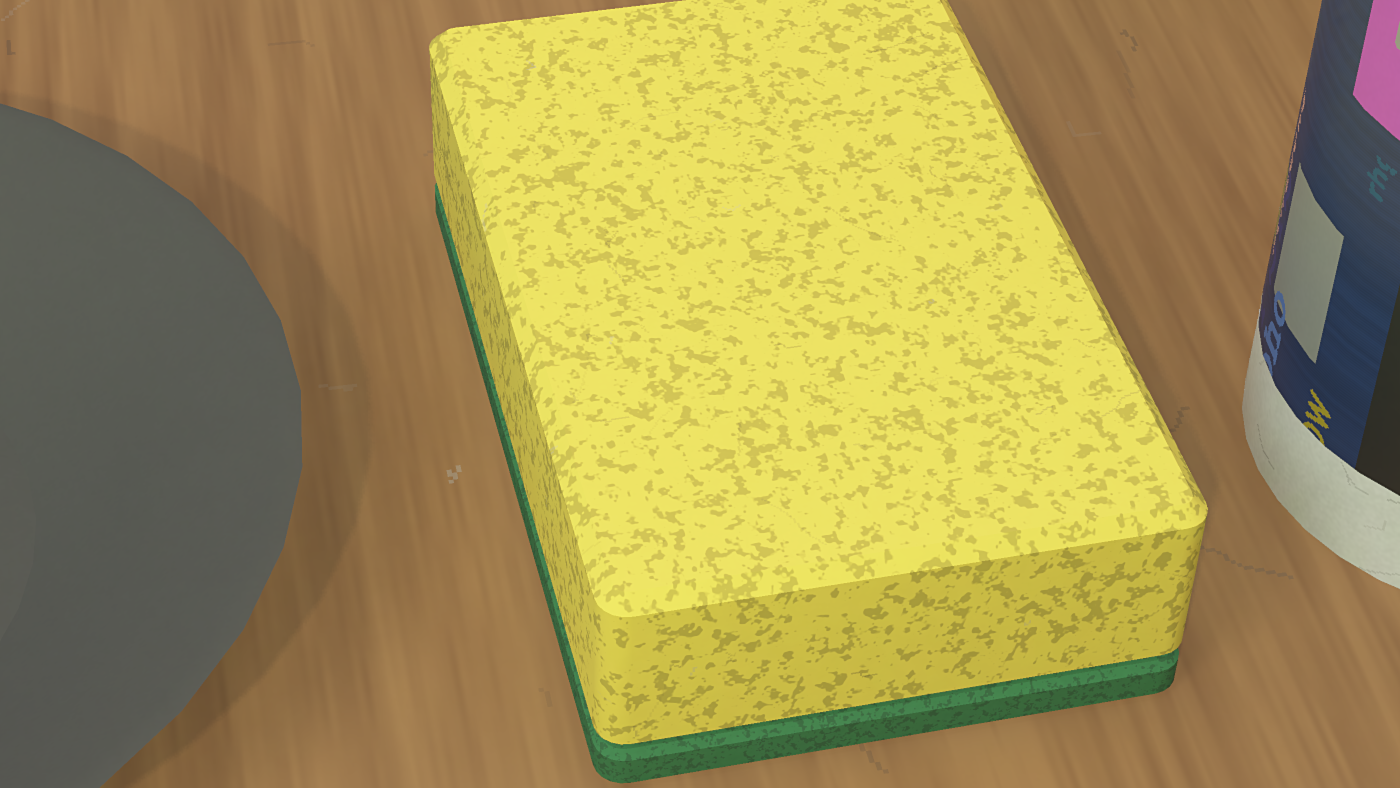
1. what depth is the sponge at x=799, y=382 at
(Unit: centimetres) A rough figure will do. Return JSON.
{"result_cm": 37}
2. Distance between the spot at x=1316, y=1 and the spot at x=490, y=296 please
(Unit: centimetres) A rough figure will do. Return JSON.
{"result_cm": 16}
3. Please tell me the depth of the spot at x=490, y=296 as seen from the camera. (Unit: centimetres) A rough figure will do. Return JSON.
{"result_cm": 39}
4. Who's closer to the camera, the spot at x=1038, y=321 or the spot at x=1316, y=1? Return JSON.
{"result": "spot at x=1038, y=321"}
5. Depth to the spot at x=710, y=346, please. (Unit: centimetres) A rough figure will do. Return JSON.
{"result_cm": 37}
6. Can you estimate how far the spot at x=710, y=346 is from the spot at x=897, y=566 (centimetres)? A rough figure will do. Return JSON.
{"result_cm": 4}
